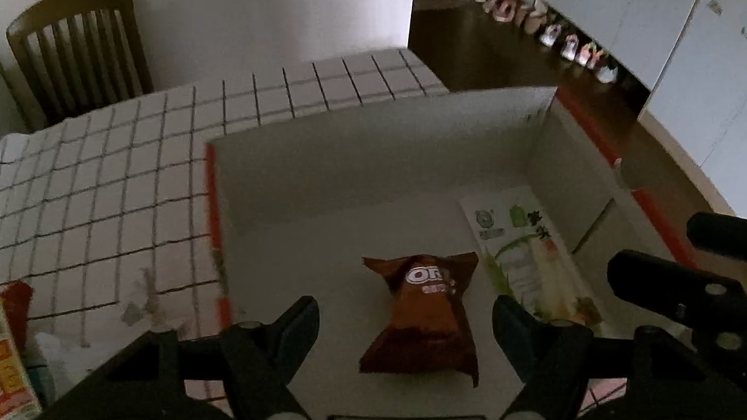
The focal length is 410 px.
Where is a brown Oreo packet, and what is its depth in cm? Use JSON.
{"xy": [426, 317], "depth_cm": 24.2}
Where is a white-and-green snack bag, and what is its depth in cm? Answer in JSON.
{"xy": [525, 257], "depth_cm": 32.8}
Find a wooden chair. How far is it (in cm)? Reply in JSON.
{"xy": [80, 41], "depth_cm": 74.2}
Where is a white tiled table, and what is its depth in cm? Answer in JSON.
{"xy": [113, 170], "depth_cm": 34.7}
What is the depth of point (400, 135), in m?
0.299
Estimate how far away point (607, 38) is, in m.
1.777
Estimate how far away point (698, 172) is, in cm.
148.2
